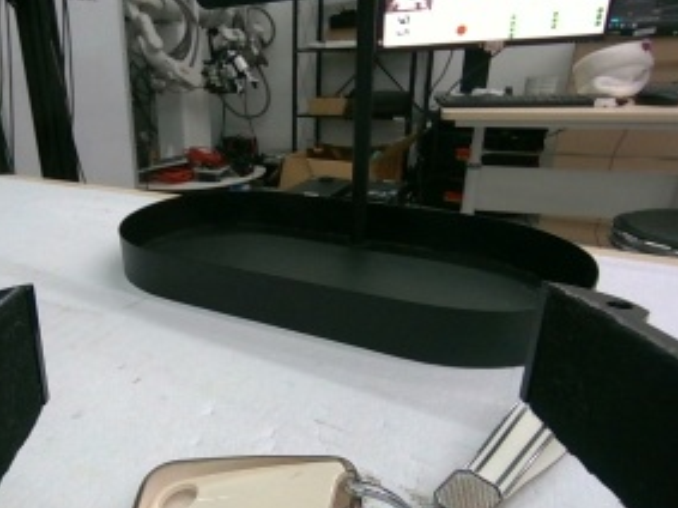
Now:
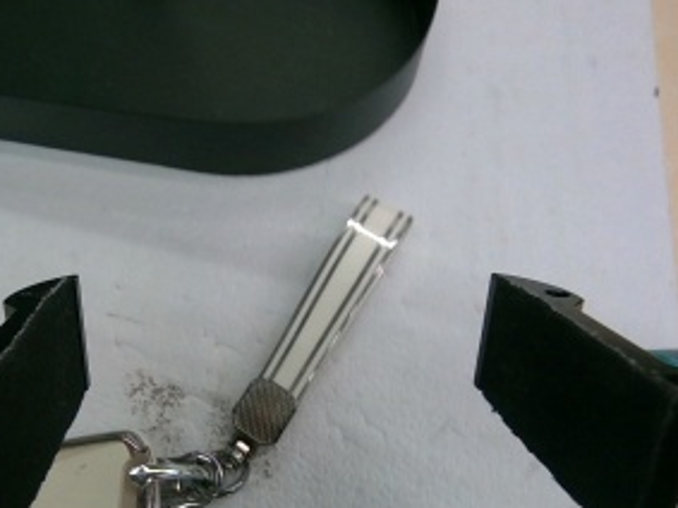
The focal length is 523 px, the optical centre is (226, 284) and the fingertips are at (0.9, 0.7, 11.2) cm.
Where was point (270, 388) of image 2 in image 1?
[474, 479]
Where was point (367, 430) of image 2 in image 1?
out of view
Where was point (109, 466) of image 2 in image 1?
[322, 476]
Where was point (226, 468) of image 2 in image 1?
out of view
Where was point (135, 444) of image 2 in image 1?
[347, 465]
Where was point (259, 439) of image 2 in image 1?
out of view
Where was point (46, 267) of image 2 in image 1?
[266, 385]
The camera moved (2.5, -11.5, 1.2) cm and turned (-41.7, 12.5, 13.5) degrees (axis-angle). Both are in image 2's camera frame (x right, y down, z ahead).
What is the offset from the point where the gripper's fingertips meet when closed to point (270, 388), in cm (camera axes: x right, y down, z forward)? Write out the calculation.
Same point in image 1: (474, 479)
Lens distortion: small
With the camera's turn undone = (474, 479) rotated by (41.7, -12.5, -13.5) degrees = (340, 33)
Disparity in y = 33 - 388 = -355 px
Pixels from centre = 33 - 284 = -251 px
Depth = (focal length × move down - pixels from centre × move ahead) / disparity = (523 × (-11.5) - (-251) × 1.2) / (-355) = (-6014.5 - (-301.2)) / (-355) = -5713.3 / (-355) = 16.1 cm
Right of the camera = (x - centre x) × depth / focal length = (270 - 226) × 16.1 / 523 = 1.4 cm
Down from the camera = (y - centre y) × depth / focal length = (388 - 284) × 16.1 / 523 = 3.2 cm
From the fingertips = (right, down, depth) - fingertips = (1.4, 3.2, 16.1) - (0.9, 0.7, 11.2) = (0.5, 2.5, 4.9) cm
If I closed now, would that point be between the fingertips? no
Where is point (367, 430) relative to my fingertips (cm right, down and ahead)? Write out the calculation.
Same point in image 1: out of view, so can't triangulate
Depth ≈ 16.5 cm
Right of the camera = (x - centre x) × depth / focal length = (367 - 226) × 16.5 / 523 = 4.4 cm
Down from the camera = (y - centre y) × depth / focal length = (430 - 284) × 16.5 / 523 = 4.6 cm
From the fingertips = (right, down, depth) - fingertips = (4.4, 4.6, 16.5) - (0.9, 0.7, 11.2) = (3.5, 3.9, 5.3) cm
If I closed now, would that point be between the fingertips? no
